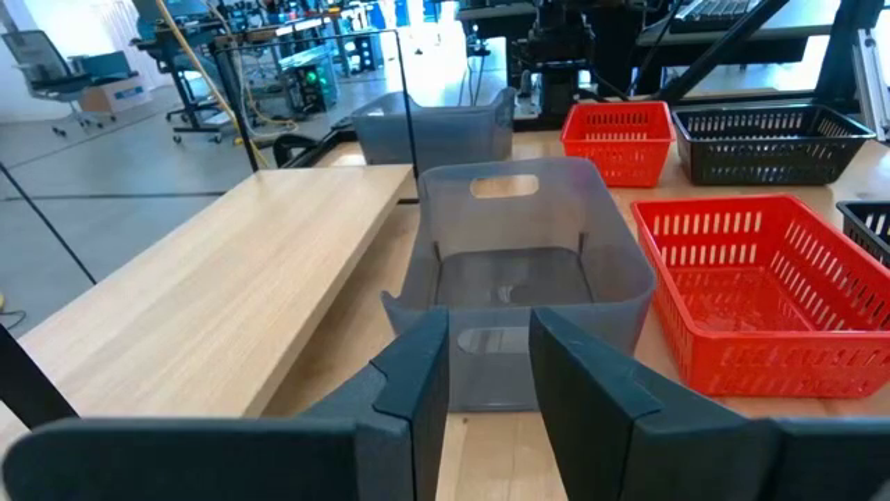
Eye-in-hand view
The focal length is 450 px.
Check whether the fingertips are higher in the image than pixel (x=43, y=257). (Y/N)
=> N
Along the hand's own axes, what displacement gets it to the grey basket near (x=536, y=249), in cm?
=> right 6.9 / down 8.1 / forward 29.6
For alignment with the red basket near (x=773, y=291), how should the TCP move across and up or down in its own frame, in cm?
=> right 22.6 / down 8.0
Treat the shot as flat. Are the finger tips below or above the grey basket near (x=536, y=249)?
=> below
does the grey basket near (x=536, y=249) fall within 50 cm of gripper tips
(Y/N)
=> Y
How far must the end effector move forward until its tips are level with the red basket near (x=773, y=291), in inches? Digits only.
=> 7.9
